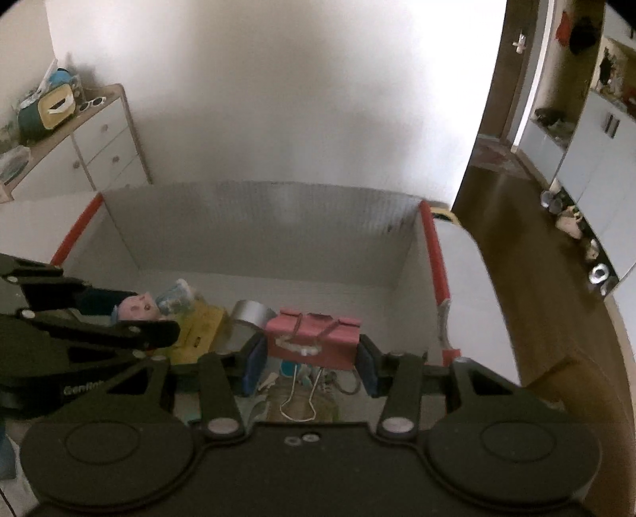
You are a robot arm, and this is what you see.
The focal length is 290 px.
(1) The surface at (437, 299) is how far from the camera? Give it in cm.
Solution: 15.5 centimetres
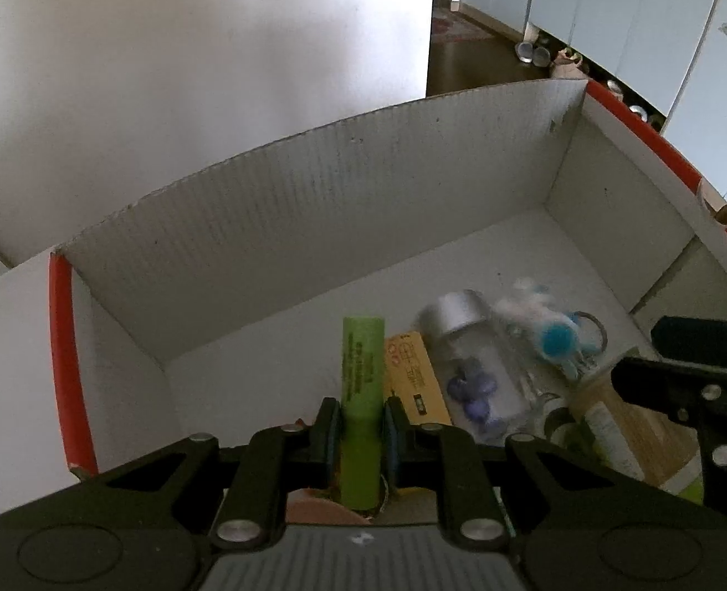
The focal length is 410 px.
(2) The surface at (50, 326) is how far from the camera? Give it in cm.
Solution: 11.2 centimetres
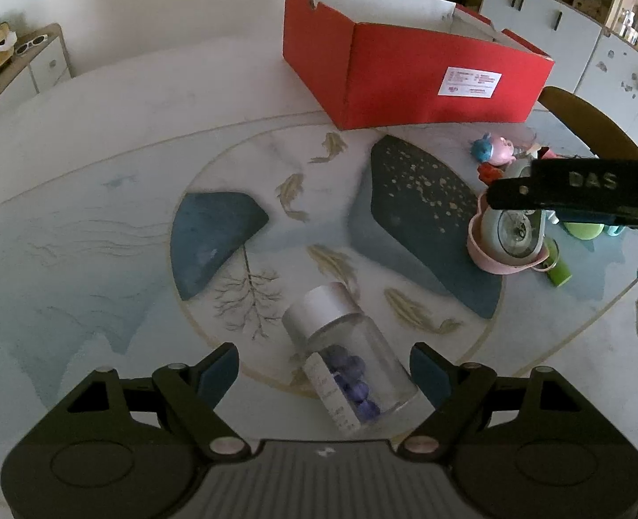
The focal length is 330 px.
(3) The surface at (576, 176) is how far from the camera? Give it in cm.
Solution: 11.1 centimetres
